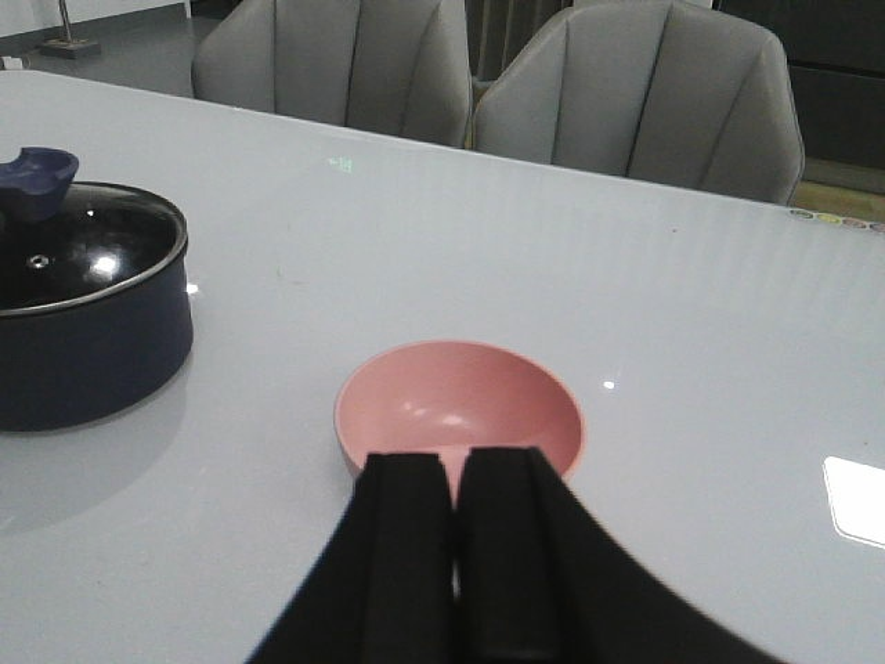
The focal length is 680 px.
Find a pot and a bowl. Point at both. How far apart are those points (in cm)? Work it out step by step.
Pot: at (97, 331), depth ≈ 38.7 cm
Bowl: at (437, 397), depth ≈ 42.6 cm
Gap in the image plane ≈ 19.7 cm
Depth gap = 42.6 - 38.7 = 3.9 cm
Total distance = sqrt(gap in the image plane^2 + depth gap^2) = sqrt(19.7^2 + 3.9^2) = 20.1 cm
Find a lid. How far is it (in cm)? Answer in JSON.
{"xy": [112, 235], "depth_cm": 43.1}
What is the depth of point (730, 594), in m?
0.35
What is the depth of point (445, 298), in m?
0.58
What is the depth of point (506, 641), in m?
0.08
